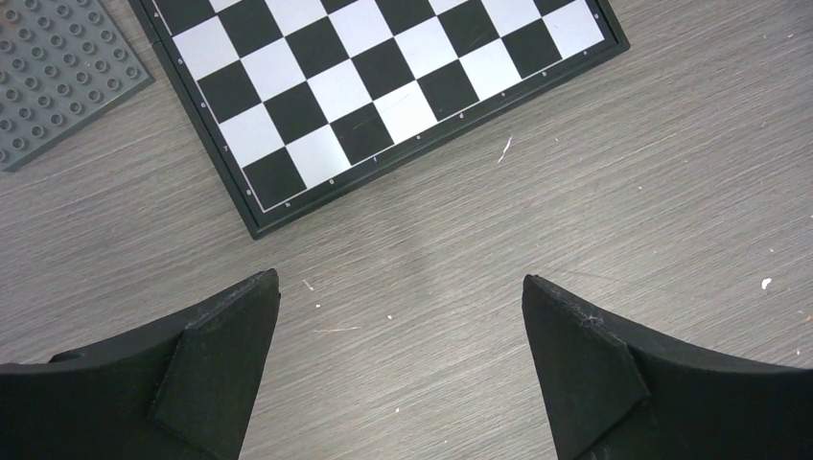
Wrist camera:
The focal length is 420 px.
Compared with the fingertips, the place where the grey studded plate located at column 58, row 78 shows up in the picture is higher.
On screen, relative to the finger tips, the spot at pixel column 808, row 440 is lower.
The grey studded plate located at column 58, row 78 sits 0.324 m from the gripper's fingertips.
